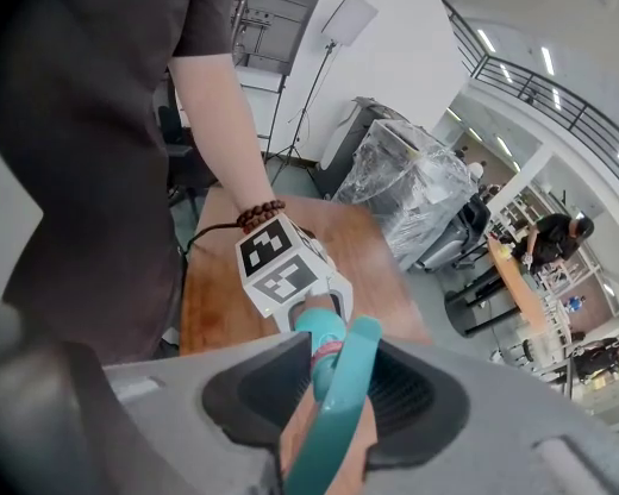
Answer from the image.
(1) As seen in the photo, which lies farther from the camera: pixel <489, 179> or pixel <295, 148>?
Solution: pixel <489, 179>
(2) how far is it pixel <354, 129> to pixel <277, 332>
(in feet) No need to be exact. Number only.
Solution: 5
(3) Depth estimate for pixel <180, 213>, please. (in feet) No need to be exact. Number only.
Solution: 4
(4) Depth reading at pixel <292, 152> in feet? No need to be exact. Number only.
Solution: 6
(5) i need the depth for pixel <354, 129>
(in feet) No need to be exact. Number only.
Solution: 4
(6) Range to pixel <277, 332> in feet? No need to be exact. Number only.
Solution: 1
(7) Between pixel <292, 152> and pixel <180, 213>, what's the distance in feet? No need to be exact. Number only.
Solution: 4
